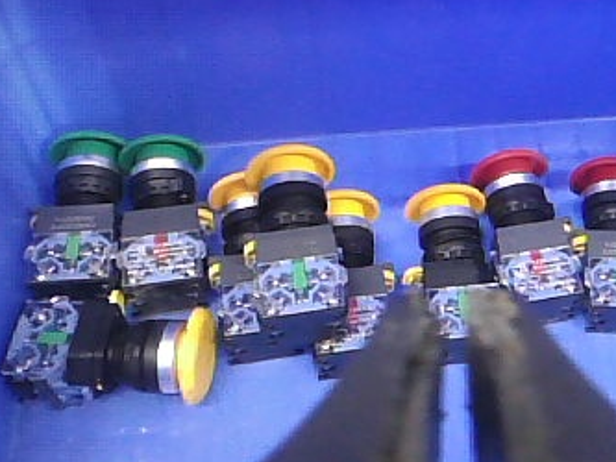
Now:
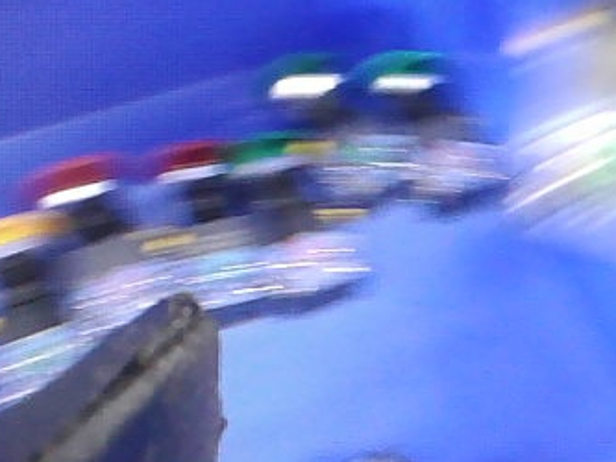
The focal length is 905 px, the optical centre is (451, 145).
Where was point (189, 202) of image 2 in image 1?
[606, 211]
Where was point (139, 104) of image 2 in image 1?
[559, 122]
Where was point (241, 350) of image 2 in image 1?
out of view
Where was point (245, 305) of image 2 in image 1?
out of view
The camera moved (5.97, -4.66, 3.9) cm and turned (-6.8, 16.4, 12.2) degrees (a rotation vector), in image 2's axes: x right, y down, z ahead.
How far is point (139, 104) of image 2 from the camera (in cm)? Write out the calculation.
In image 1: (559, 122)
Lens distortion: small
With the camera's turn undone = (559, 122) rotated by (6.8, -16.4, -12.2) degrees = (280, 18)
Disparity in x = 280 - 139 = 141 px
Pixels from centre = 280 - 451 = -171 px
Depth = (focal length * move right - pixels from centre * move ahead) / disparity = (905 * 5.97 - (-171) * 3.9) / 141 = (5402.85 - (-666.9)) / 141 = 6069.75 / 141 = 43.0 cm
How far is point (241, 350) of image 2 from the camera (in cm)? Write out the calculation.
In image 1: out of view, so can't triangulate
Estimated depth ≈ 38.2 cm
